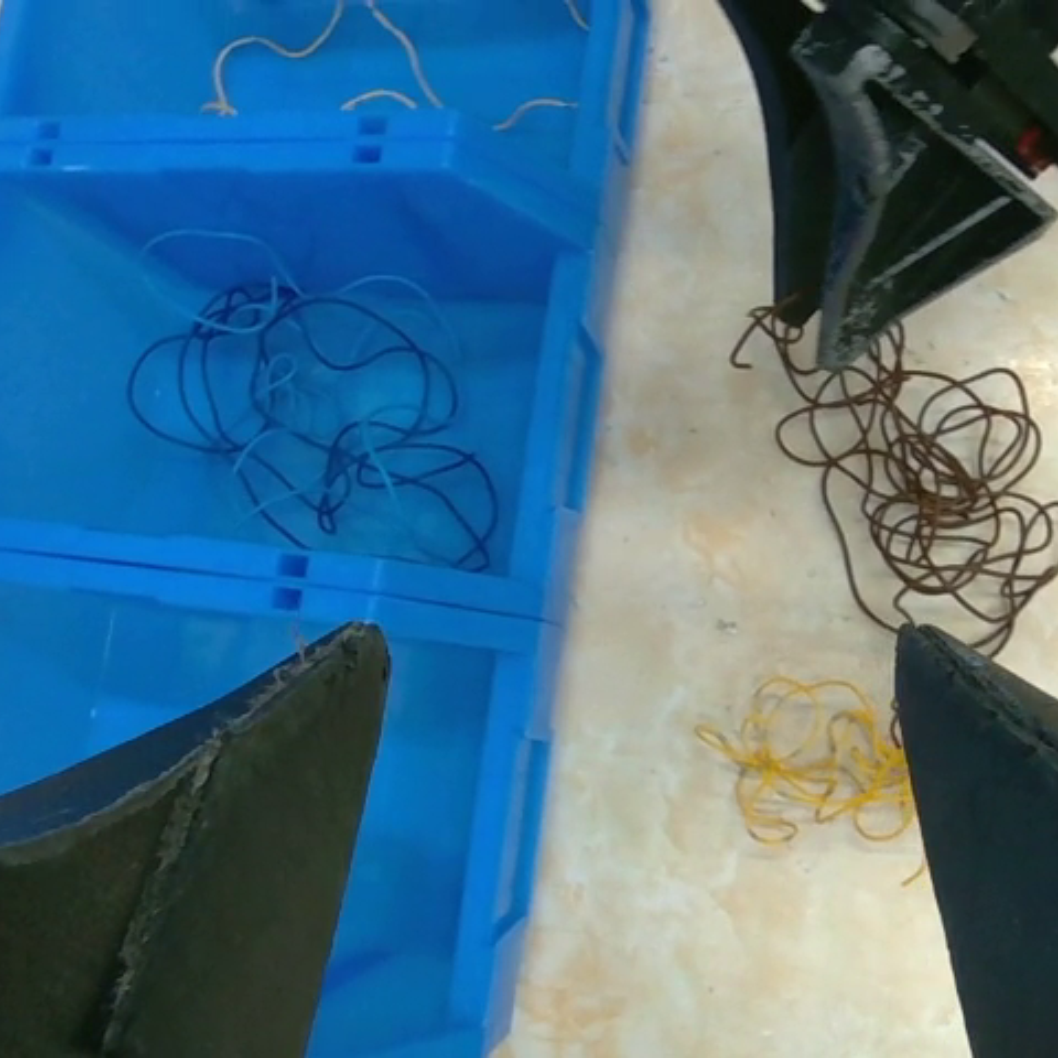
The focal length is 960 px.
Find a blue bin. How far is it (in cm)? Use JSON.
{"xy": [98, 232], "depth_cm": 39.4}
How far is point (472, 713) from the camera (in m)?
0.396
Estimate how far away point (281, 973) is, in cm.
10.7
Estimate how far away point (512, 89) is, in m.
0.440
